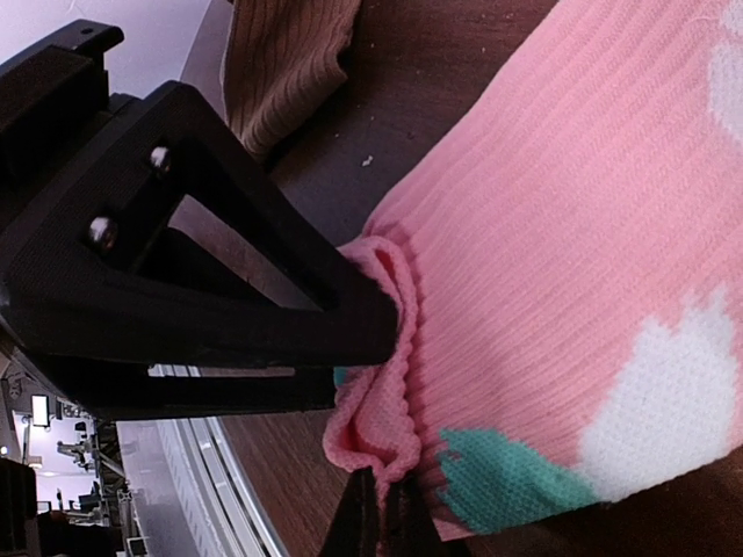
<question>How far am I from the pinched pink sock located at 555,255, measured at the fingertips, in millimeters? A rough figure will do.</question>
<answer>70</answer>
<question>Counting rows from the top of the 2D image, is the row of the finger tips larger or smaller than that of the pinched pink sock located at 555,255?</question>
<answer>larger</answer>
